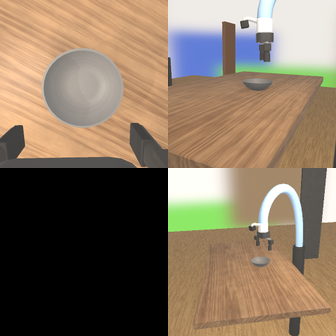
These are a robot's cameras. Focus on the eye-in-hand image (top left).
If I drew a straight line from the point at (82, 134) to the bowl at (82, 88), how long would it be?
around 8.4 cm
If I drew a straight line from the point at (129, 2) to the point at (105, 2), how long would it be?
around 3.4 cm
If I drew a straight line from the point at (54, 131) to the point at (164, 35), how long would it be?
around 23.4 cm
If I drew a straight line from the point at (99, 40) to the point at (35, 29), how long would it be?
around 9.7 cm
quick check: the point at (129, 2) or the point at (82, 134) closer to cam?
the point at (129, 2)
Which one is less deep in the scene, the point at (99, 40) or the point at (54, 131)?
the point at (99, 40)
